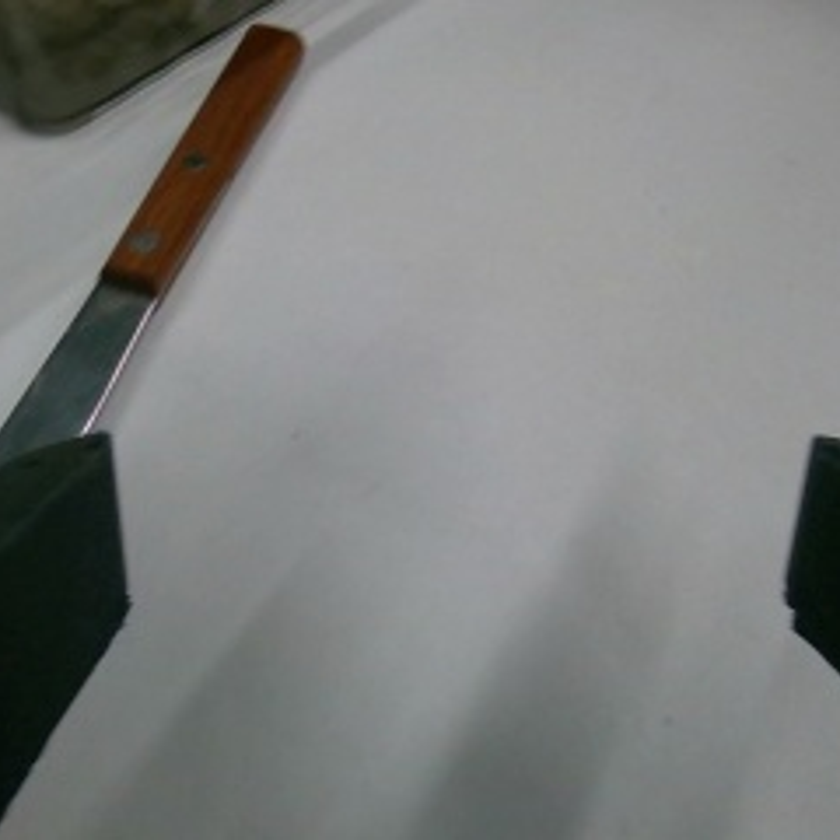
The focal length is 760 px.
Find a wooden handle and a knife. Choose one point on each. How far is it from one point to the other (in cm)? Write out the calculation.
Wooden handle: at (162, 229), depth ~ 16.1 cm
Knife: at (61, 407), depth ~ 14.1 cm
Offset in the image plane ~ 4.0 cm
Depth offset = 16.1 - 14.1 = 2.0 cm
Distance = sqrt(offset in the image plane**2 + depth offset**2) = sqrt(4.0**2 + 2.0**2) = 4.5 cm
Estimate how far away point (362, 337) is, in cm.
16.3
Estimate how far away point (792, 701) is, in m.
0.130
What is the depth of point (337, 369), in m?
0.157
